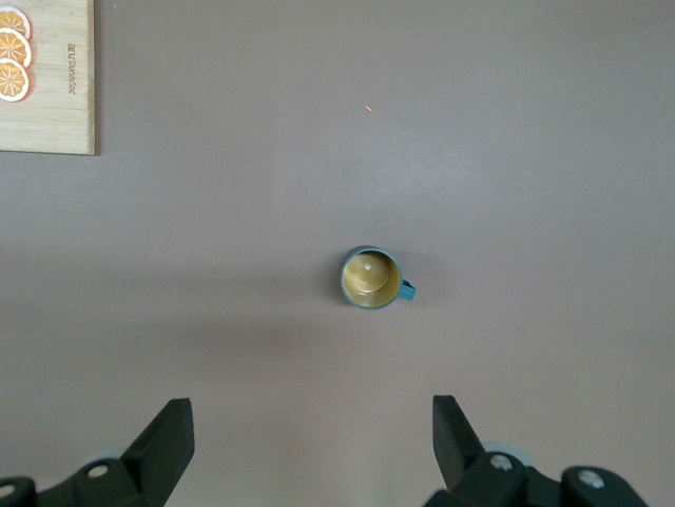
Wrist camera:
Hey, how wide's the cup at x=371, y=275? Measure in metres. 0.095 metres
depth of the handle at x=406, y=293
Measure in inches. 22.1 inches
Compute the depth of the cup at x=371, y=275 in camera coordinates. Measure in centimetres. 62.8 centimetres
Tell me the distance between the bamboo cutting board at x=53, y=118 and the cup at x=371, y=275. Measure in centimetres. 52.7 centimetres
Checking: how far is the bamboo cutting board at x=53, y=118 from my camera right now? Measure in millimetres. 597 millimetres
